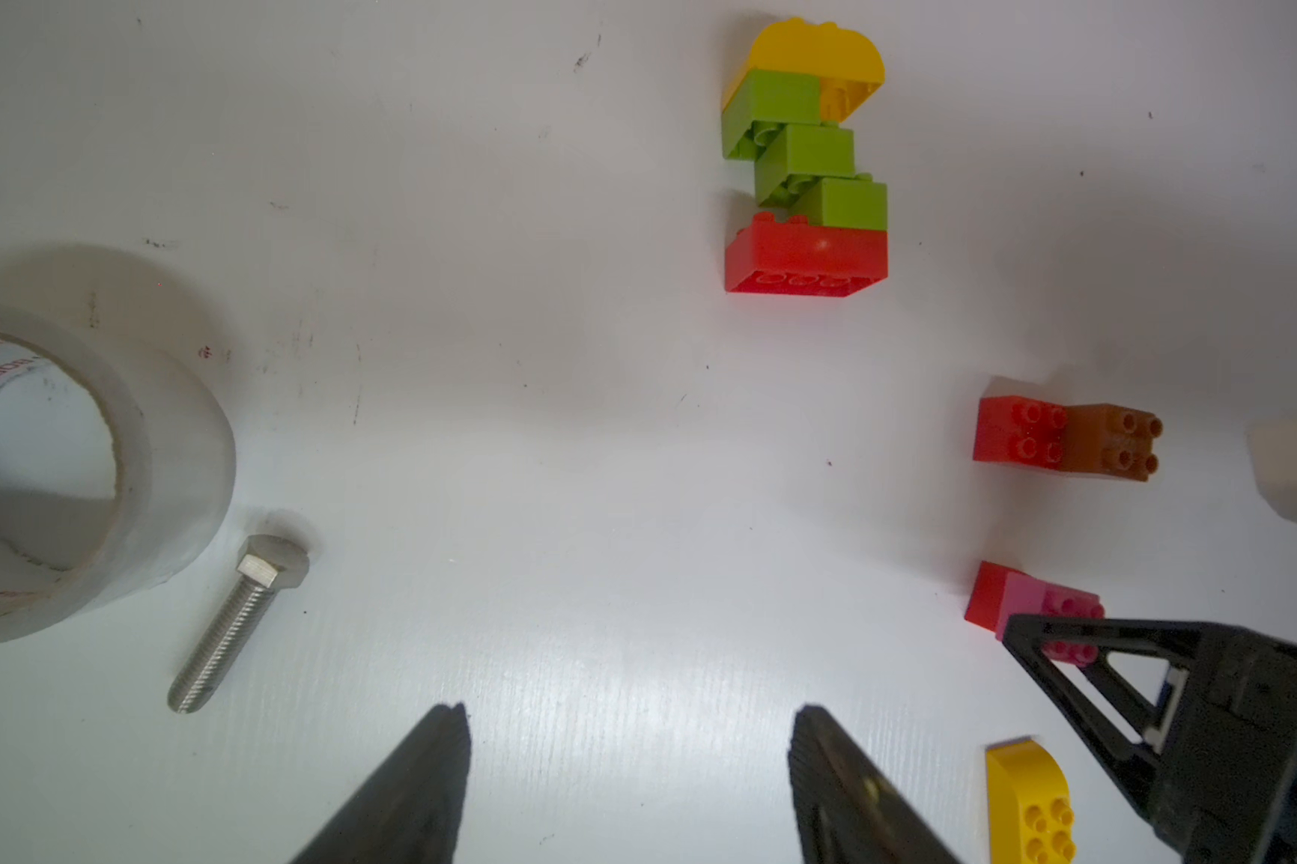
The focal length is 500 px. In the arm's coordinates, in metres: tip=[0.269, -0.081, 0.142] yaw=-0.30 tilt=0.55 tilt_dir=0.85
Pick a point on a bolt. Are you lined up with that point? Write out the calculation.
Bolt: at (275, 559)
Going straight down, the gripper lands at: (558, 578)
Gap right in the picture ≈ -0.106 m
Gap up in the picture ≈ 0.014 m
Picture right, in the arm's axes = (cos(yaw), sin(yaw)) = (cos(-0.30), sin(-0.30)) = (0.955, -0.296)
Picture up, in the arm's axes = (-sin(yaw), cos(yaw)) = (0.296, 0.955)
Move = gap right × picture right + gap up × picture up = -0.106 × (0.955, -0.296) + 0.014 × (0.296, 0.955) = (-0.097, 0.045) m
Goal = tip + move = (0.269, -0.081) + (-0.097, 0.045) = (0.172, -0.036) m
Distance to move = √((-0.097)² + 0.045²) = 0.107 m
Lined up (within 0.02 m)? 0.107 ≥ 0.02, so no
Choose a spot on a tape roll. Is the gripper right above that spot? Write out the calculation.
Tape roll: at (65, 550)
Going straight down, the gripper lands at: (558, 578)
Gap right in the picture ≈ -0.183 m
Gap up in the picture ≈ 0.018 m
Picture right, in the arm's axes = (cos(yaw), sin(yaw)) = (cos(-0.30), sin(-0.30)) = (0.955, -0.296)
Picture up, in the arm's axes = (-sin(yaw), cos(yaw)) = (0.296, 0.955)
Move = gap right × picture right + gap up × picture up = -0.183 × (0.955, -0.296) + 0.018 × (0.296, 0.955) = (-0.169, 0.071) m
Goal = tip + move = (0.269, -0.081) + (-0.169, 0.071) = (0.100, -0.010) m
Distance to move = √((-0.169)² + 0.071²) = 0.183 m
Lined up (within 0.02 m)? 0.183 ≥ 0.02, so no
